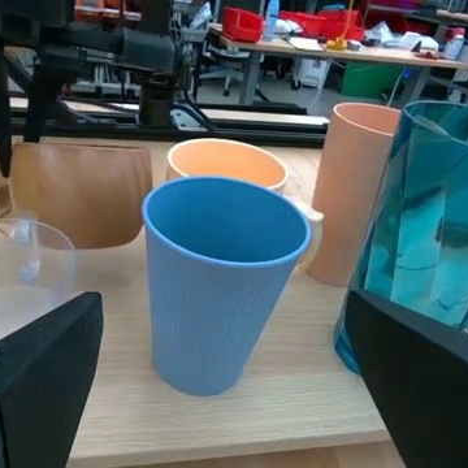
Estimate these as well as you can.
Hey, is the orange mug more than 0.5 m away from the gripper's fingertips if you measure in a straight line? nope
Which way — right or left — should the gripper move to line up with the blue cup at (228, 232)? right
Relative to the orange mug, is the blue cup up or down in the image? down
